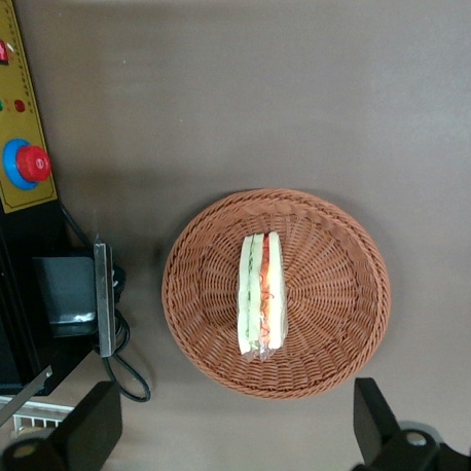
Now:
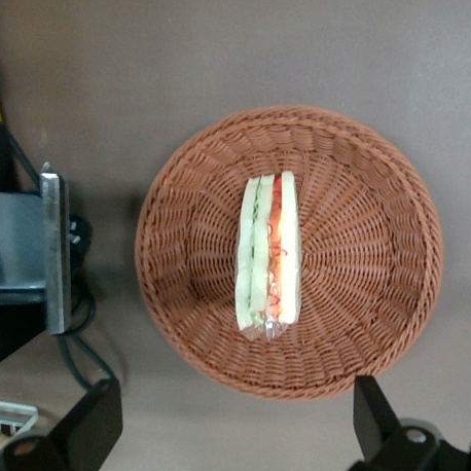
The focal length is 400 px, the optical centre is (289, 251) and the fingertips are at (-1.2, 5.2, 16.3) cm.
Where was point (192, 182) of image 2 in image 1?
[203, 240]
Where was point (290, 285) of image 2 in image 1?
[276, 320]
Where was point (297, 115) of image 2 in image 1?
[278, 196]
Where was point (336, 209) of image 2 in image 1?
[311, 257]
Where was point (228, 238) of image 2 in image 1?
[231, 279]
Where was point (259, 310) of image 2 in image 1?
[255, 339]
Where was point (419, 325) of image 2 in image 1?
[375, 342]
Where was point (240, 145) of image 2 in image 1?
[237, 214]
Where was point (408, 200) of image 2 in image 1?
[362, 253]
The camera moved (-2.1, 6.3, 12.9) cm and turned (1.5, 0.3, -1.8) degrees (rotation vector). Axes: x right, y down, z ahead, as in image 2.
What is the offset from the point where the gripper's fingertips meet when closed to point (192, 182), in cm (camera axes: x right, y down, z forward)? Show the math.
Same point in image 1: (203, 240)
Lens distortion: small
Corrected for the turn = (203, 240) rotated by (-1.5, -0.3, 1.8) degrees = (201, 248)
Parallax in y = 248 - 182 = 66 px
Pixels from centre = 248 - 251 = -3 px
Depth = (focal length · move down - pixels from centre · move ahead) / parallax = (400 · 6.3 - (-3) · 12.9) / 66 = (2520 - (-38.7)) / 66 = 2558.7 / 66 = 38.8 cm
Right of the camera = (x - centre x) · depth / focal length = (192 - 289) · 38.8 / 400 = -9.4 cm
Down from the camera = (y - centre y) · depth / focal length = (182 - 251) · 38.8 / 400 = -6.7 cm
From the fingertips = (right, down, depth) - fingertips = (-9.4, -6.7, 38.8) - (-1.2, 5.2, 16.3) = (-8.2, -11.9, 22.5) cm
Between the fingers? no
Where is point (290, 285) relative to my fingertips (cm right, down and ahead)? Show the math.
Same point in image 1: (276, 320)
Lens distortion: small
Corrected for the turn = (276, 320) rotated by (-1.5, -0.3, 1.8) degrees = (271, 330)
Parallax in y = 330 - 285 = 45 px
Pixels from centre = 330 - 251 = 79 px
Depth = (focal length · move down - pixels from centre · move ahead) / parallax = (400 · 6.3 - 79 · 12.9) / 45 = (2520 - 1019.1) / 45 = 1500.9 / 45 = 33.4 cm
Right of the camera = (x - centre x) · depth / focal length = (290 - 289) · 33.4 / 400 = 0.1 cm
Down from the camera = (y - centre y) · depth / focal length = (285 - 251) · 33.4 / 400 = 2.8 cm
From the fingertips = (right, down, depth) - fingertips = (0.1, 2.8, 33.4) - (-1.2, 5.2, 16.3) = (1.3, -2.4, 17.1) cm
Between the fingers? no
